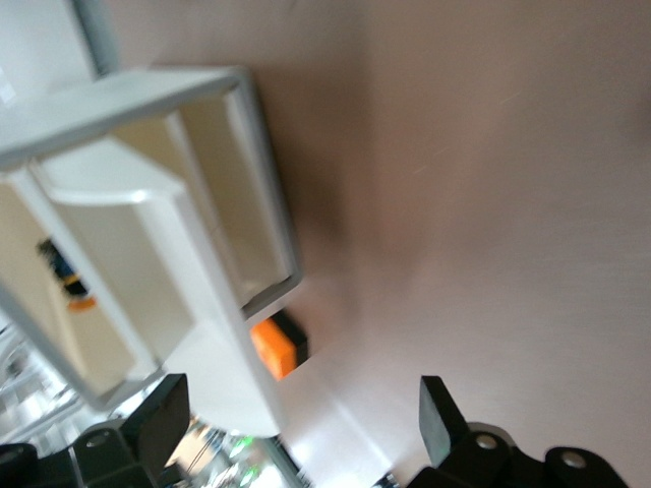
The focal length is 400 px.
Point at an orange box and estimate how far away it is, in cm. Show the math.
Location: (274, 348)
Edges: (266, 319), (297, 367)
Size in the image = √((297 − 266)² + (367 − 319)²) = 57 px
Actual size ≈ 9.5 cm
Distance from the camera = focal length × actual size ÷ size in the image = 400 × 9.5 ÷ 57 = 66.7 cm
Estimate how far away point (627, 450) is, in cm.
25.9
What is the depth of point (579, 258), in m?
0.222
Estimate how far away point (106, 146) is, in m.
0.322
